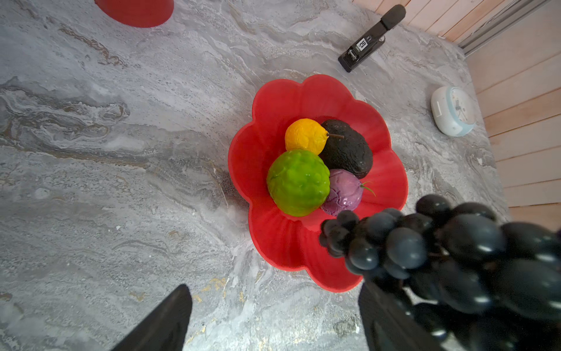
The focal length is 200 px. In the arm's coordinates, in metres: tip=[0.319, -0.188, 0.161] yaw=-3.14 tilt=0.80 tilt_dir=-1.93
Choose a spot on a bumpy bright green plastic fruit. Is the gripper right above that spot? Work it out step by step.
Bumpy bright green plastic fruit: pixel (299, 172)
Where the gripper would land: (229, 261)
Offset right in the picture ≈ 0.058 m
Offset up in the picture ≈ 0.086 m
Picture right, in the arm's axes = (cos(yaw), sin(yaw)) = (cos(-3.14), sin(-3.14)) = (-1.000, -0.002)
Picture up, in the arm's axes = (-sin(yaw), cos(yaw)) = (0.002, -1.000)
Move = offset right * picture right + offset up * picture up = 0.058 * (-1.000, -0.002) + 0.086 * (0.002, -1.000) = (-0.058, -0.086) m
New position = tip + move = (0.319, -0.188) + (-0.058, -0.086) = (0.261, -0.274) m
Distance to move = sqrt((-0.058)^2 + (-0.086)^2) = 0.104 m
Lined up (within 0.02 m)? 0.104 >= 0.02, so no
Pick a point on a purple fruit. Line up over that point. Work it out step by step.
Purple fruit: pixel (343, 199)
Where the gripper would land: (229, 261)
Offset right in the picture ≈ 0.127 m
Offset up in the picture ≈ 0.067 m
Picture right, in the arm's axes = (cos(yaw), sin(yaw)) = (cos(-3.14), sin(-3.14)) = (-1.000, -0.002)
Picture up, in the arm's axes = (-sin(yaw), cos(yaw)) = (0.002, -1.000)
Move = offset right * picture right + offset up * picture up = 0.127 * (-1.000, -0.002) + 0.067 * (0.002, -1.000) = (-0.127, -0.067) m
New position = tip + move = (0.319, -0.188) + (-0.127, -0.067) = (0.192, -0.255) m
Distance to move = sqrt((-0.127)^2 + (-0.067)^2) = 0.144 m
Already lined up (within 0.02 m)? 0.144 >= 0.02, so no
